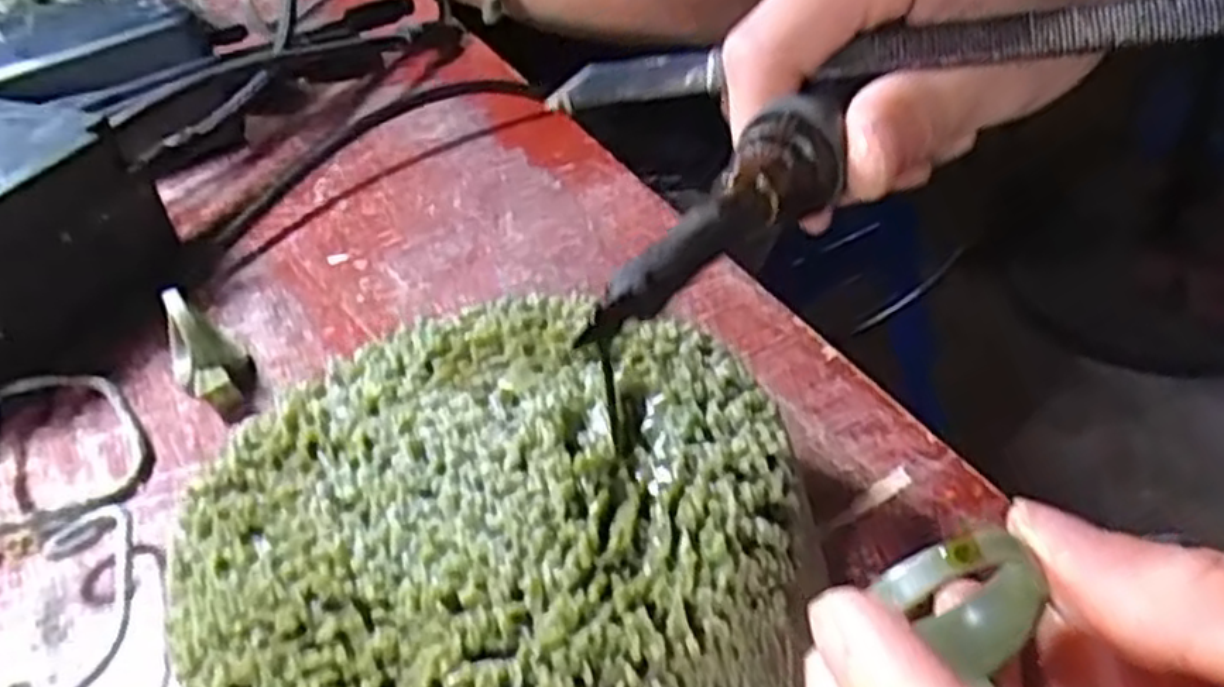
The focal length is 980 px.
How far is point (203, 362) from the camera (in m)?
0.239
